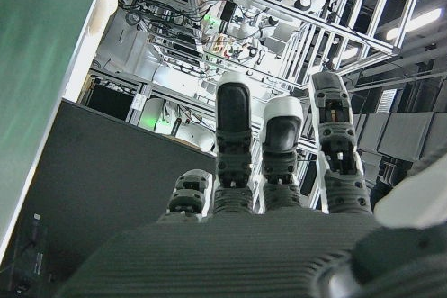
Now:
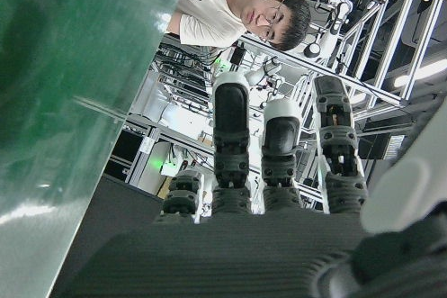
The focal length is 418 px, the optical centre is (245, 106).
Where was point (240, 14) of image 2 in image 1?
out of view
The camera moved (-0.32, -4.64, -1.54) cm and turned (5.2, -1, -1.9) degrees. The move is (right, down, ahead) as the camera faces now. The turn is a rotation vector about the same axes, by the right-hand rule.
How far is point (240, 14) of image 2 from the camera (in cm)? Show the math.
Match in image 1: out of view, so can't triangulate
Depth ≈ 155.1 cm
